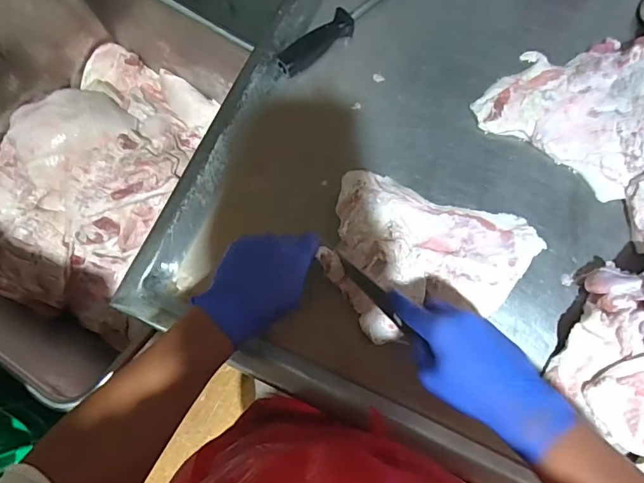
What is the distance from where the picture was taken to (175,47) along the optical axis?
1.030 meters

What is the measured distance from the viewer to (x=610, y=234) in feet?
1.931

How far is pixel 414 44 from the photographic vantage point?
2.128 feet

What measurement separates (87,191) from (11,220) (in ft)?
0.576

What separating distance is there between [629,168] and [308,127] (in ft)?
1.355

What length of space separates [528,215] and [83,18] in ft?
3.514

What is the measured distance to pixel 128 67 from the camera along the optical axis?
1155 millimetres

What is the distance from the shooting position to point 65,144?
942 mm

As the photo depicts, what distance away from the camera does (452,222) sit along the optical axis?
0.574m

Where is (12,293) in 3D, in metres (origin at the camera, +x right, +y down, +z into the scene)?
(-0.648, 0.109, 0.948)

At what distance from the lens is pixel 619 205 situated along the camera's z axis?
1.946ft

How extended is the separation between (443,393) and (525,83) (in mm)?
442

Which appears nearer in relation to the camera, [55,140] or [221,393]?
[55,140]

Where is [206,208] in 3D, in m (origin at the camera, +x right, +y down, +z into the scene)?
(-0.149, -0.043, 0.587)

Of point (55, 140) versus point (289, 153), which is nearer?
point (289, 153)

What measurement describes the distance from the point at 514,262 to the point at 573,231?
0.329ft

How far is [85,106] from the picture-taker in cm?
98.3

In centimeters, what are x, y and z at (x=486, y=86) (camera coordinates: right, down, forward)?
(22.7, -21.4, 62.6)

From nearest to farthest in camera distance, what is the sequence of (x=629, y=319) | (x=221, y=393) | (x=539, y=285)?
(x=629, y=319) → (x=539, y=285) → (x=221, y=393)

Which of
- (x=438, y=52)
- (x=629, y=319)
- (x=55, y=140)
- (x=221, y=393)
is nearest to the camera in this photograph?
(x=629, y=319)

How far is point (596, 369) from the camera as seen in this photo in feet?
1.718

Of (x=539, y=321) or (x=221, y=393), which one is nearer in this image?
(x=539, y=321)

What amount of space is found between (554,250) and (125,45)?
3.567 feet
